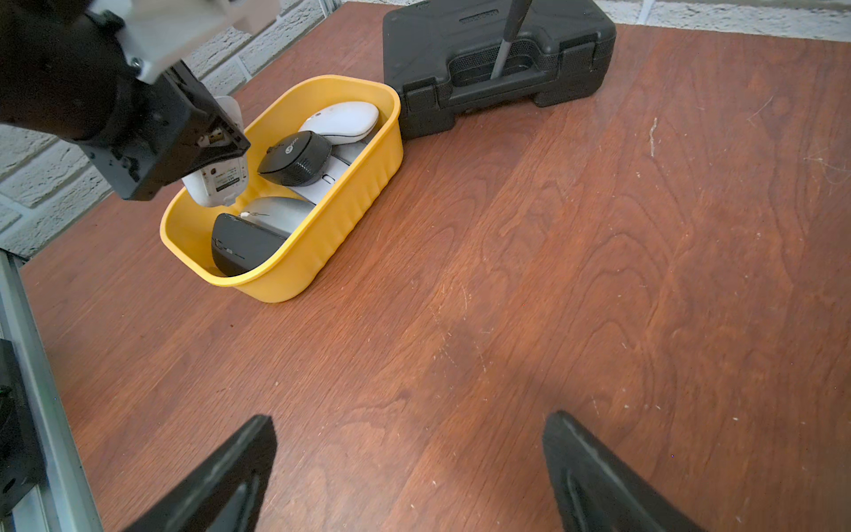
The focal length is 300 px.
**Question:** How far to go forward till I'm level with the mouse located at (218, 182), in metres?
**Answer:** 0.176 metres or so.

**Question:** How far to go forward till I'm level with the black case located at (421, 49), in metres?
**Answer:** 0.345 metres or so.

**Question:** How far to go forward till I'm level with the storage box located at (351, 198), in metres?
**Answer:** 0.214 metres or so.

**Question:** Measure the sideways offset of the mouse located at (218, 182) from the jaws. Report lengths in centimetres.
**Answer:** Just about 15.6 centimetres left.

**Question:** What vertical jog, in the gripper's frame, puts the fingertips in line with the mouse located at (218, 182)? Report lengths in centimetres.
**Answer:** Shift 3.4 centimetres up.

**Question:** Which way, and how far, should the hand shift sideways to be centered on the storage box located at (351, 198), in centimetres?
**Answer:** About 5.9 centimetres left, I think.

